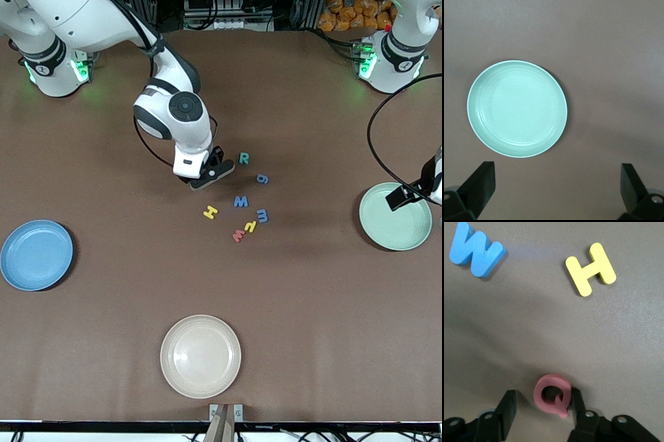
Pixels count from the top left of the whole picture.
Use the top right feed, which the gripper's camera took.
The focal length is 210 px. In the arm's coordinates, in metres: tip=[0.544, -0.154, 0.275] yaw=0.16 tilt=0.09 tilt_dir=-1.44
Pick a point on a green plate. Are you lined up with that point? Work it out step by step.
Green plate: at (517, 108)
Spot straight below the gripper: (566, 102)
Offset right in the picture ≈ -0.103 m
Offset up in the picture ≈ -0.017 m
Picture right, in the arm's axes = (cos(yaw), sin(yaw)) = (cos(0.16), sin(0.16)) = (0.987, 0.159)
Picture up, in the arm's axes = (-sin(yaw), cos(yaw)) = (-0.159, 0.987)
Move = offset right * picture right + offset up * picture up = -0.103 * (0.987, 0.159) + (-0.017) * (-0.159, 0.987) = (-0.099, -0.033) m
Target = tip + move = (0.544, -0.154) + (-0.099, -0.033) = (0.445, -0.187) m
Distance to move = sqrt((-0.099)^2 + (-0.033)^2) = 0.104 m
Lined up (within 0.02 m)? 0.104 >= 0.02, so no
